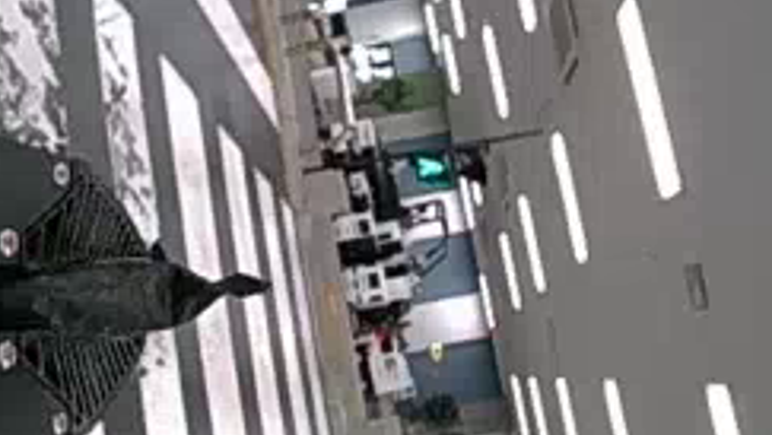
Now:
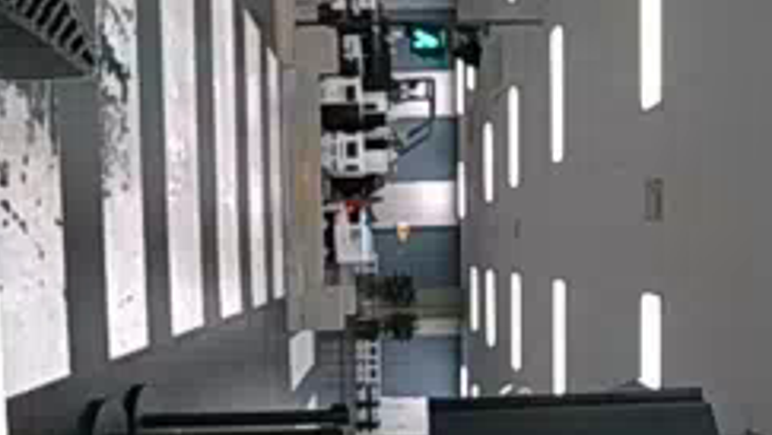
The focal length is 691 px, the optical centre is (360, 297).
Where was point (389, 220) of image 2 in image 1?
[420, 343]
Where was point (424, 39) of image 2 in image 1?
[428, 166]
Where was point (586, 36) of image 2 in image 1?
[587, 138]
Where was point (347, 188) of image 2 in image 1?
[375, 318]
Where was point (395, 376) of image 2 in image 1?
out of view
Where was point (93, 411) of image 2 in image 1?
out of view
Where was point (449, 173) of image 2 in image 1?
[472, 286]
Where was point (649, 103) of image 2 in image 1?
[669, 192]
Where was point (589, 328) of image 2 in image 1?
[653, 427]
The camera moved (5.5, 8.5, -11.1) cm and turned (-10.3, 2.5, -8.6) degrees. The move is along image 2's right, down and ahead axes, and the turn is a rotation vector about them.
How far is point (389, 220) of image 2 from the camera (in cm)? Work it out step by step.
In image 1: (420, 343)
Lens distortion: small
Corrected for the turn = (420, 343) rotated by (10.3, -2.5, 8.6) degrees = (392, 225)
Shift in y = 225 - 220 = 5 px, too small to triangulate
Estimated depth: about 1272.9 cm
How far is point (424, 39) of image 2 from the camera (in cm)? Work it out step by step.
In image 1: (428, 166)
Lens distortion: small
Corrected for the turn = (428, 166) rotated by (10.3, -2.5, 8.6) degrees = (430, 43)
Shift in x = 430 - 424 = 6 px, too small to triangulate
Estimated depth: about 950.6 cm
